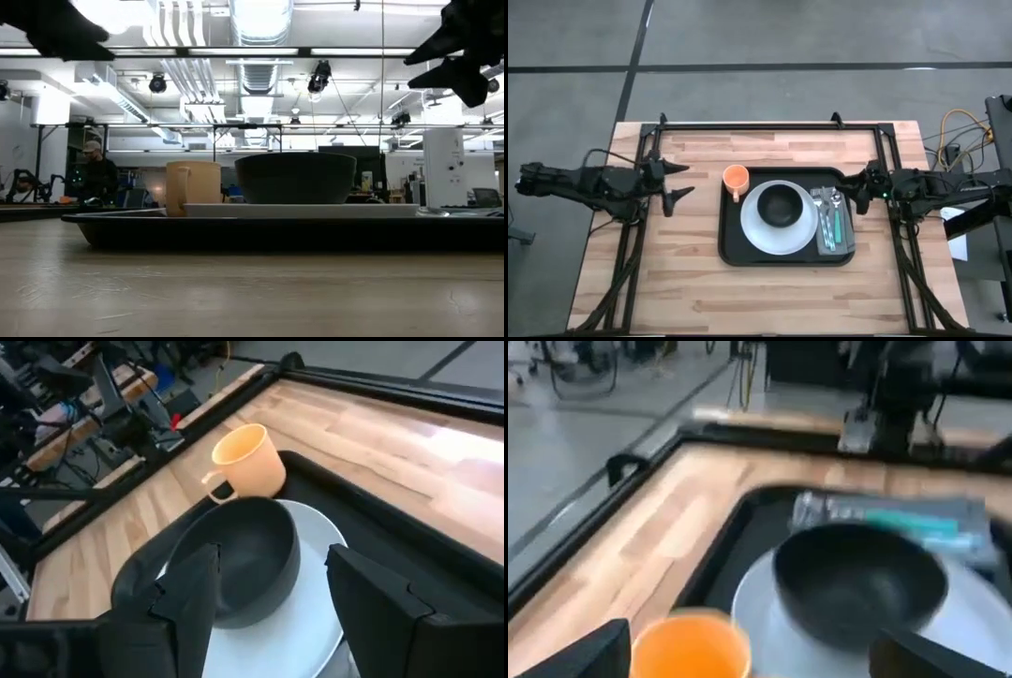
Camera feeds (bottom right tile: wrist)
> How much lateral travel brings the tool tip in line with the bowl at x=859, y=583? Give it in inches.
Maybe 5.6 in right.
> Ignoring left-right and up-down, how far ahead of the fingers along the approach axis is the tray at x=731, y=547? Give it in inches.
Close to 16.7 in.
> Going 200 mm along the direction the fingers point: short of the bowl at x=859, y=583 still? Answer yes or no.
Yes
